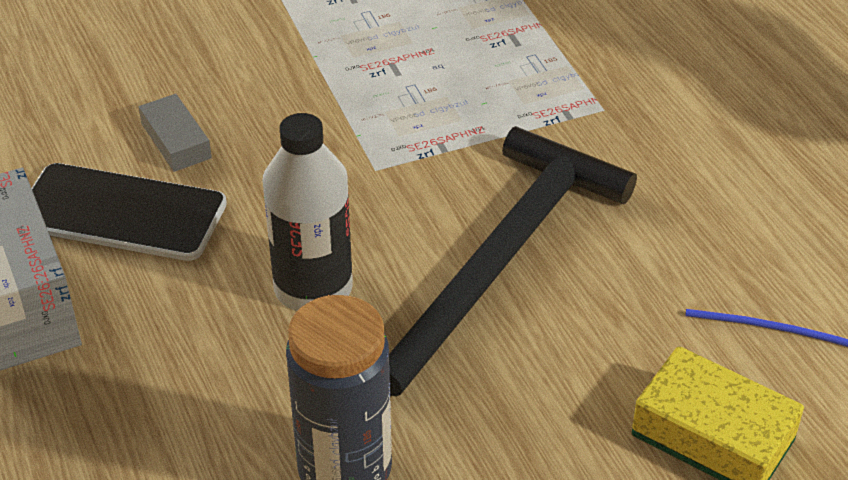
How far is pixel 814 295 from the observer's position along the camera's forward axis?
1.158m

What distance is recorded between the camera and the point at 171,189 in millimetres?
1231

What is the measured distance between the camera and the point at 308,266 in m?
1.110

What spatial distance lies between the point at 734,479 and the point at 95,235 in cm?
52.2

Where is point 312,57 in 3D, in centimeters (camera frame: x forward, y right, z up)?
(136.6, -10.0, 16.3)

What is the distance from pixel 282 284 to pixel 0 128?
1.076 ft

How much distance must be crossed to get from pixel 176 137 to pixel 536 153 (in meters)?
0.297

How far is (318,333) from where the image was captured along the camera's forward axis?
0.939 m

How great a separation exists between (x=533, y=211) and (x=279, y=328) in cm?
21.9

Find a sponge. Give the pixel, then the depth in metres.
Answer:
[716, 419], 1.026 metres

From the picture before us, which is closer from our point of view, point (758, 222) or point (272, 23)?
point (758, 222)

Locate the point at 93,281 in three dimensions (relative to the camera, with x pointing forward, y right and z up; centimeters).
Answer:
(117.0, -25.4, -3.2)

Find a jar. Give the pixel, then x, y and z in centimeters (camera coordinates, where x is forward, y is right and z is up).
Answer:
(340, 390), at (93.5, -5.1, -9.2)

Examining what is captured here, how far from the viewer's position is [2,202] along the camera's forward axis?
3.693ft

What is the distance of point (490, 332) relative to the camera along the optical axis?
3.714 feet

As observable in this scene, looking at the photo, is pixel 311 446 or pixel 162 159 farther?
pixel 162 159

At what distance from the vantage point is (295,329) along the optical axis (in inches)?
37.06

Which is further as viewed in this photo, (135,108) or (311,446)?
(135,108)

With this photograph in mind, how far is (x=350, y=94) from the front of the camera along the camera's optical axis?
1.328m
